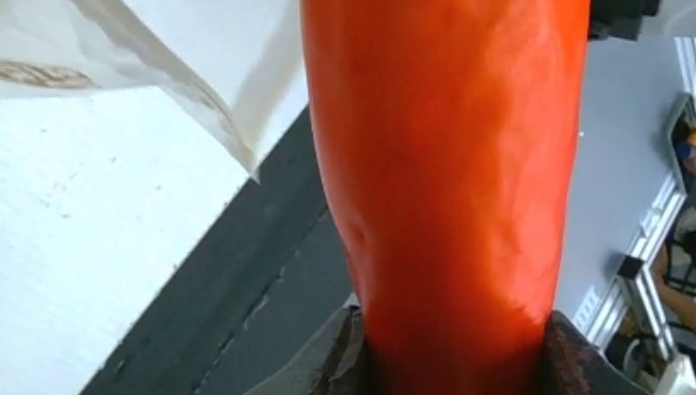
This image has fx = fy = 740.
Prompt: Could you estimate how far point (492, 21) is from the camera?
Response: Around 9.4 centimeters.

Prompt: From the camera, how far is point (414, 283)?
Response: About 11.5 centimeters.

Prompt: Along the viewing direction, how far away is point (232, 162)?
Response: The camera is 44.0 centimeters from point (232, 162).

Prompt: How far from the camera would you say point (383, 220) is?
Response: It's roughly 11.2 centimeters from the lens.

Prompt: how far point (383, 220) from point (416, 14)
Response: I get 3.2 centimeters.

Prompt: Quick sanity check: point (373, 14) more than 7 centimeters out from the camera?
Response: yep

